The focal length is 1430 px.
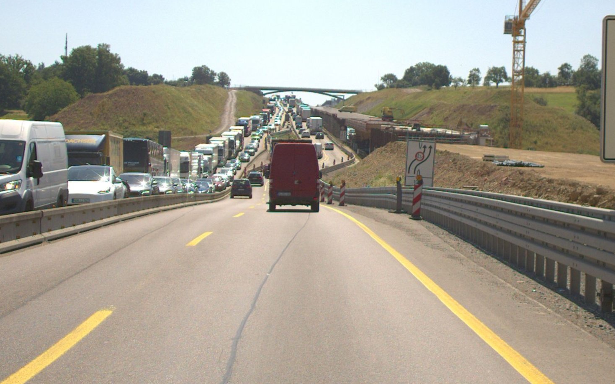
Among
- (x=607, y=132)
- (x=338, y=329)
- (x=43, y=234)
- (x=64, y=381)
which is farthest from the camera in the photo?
(x=43, y=234)

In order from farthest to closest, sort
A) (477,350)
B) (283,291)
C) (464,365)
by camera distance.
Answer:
(283,291) > (477,350) > (464,365)

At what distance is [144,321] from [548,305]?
4961 millimetres

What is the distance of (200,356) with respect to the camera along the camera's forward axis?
11379mm

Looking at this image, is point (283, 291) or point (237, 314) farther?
point (283, 291)

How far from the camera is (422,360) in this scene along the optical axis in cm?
1141

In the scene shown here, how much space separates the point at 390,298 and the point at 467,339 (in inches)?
156

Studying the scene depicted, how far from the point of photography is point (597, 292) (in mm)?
16831

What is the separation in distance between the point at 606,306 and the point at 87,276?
6.79m

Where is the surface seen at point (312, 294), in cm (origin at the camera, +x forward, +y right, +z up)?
(1684, 6, -120)

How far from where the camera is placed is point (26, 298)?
16.0 m

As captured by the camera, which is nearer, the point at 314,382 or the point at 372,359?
the point at 314,382

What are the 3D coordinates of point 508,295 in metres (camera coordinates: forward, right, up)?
(17.52, 2.46, -1.25)

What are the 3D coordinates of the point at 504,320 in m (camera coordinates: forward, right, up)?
(14.64, 2.01, -1.30)

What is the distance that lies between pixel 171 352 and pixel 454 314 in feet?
14.1

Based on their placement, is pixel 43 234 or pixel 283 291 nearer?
pixel 283 291

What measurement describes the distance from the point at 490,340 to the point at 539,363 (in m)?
1.33

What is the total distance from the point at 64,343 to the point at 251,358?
69.6 inches

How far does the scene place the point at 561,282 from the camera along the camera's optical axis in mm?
19794

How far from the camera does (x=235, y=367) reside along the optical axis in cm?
1073

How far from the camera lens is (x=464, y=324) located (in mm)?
14065

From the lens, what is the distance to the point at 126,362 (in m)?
11.0

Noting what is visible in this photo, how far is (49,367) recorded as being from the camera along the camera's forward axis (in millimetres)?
10655
